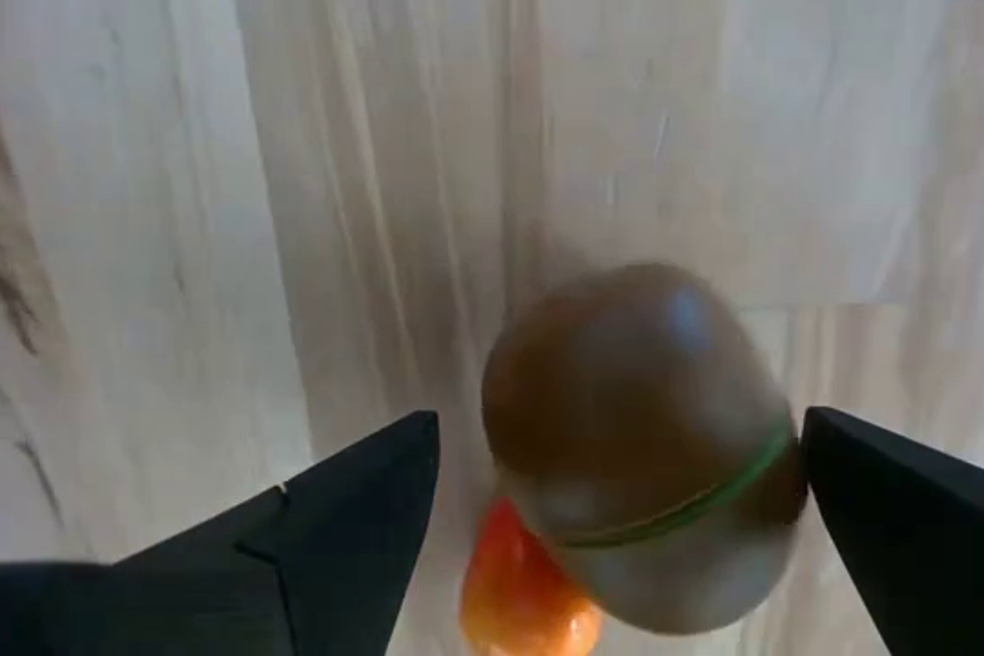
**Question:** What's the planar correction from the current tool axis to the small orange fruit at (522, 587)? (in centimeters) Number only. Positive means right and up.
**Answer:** (-2.1, -3.2)

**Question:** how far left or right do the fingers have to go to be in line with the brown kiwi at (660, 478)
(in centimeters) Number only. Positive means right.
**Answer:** 0.2

